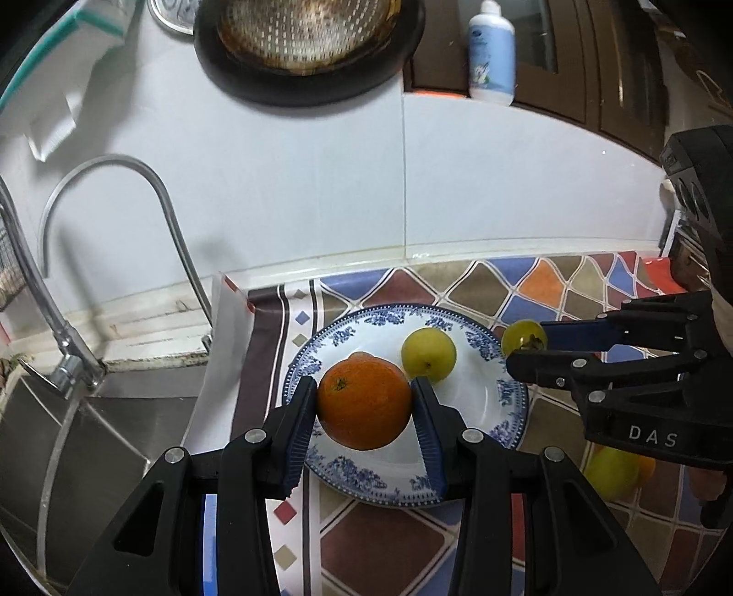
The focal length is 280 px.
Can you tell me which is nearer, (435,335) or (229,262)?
(435,335)

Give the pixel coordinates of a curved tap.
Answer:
(113, 160)

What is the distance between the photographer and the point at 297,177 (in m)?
0.274

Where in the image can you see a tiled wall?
(321, 206)

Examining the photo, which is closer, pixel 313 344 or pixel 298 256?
pixel 313 344

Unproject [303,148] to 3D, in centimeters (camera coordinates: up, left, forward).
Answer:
(17.0, 6.2, 25.4)

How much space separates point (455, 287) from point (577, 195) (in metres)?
0.268

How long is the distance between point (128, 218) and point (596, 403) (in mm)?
449

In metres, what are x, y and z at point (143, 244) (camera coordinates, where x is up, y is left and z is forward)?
(0.088, 0.286, 0.277)

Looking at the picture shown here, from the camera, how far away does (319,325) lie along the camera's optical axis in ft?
1.082

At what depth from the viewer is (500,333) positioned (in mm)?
297

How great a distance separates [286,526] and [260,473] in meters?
0.142

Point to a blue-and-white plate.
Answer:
[500,362]

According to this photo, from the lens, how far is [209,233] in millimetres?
292

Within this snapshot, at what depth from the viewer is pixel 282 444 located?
0.077m

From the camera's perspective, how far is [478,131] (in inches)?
10.23

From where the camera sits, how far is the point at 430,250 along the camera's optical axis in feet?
1.149

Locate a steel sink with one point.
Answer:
[92,412]

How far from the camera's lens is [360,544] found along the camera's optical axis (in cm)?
14.4

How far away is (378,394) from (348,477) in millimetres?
112

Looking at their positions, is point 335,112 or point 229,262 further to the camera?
point 229,262

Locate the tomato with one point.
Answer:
[525,338]
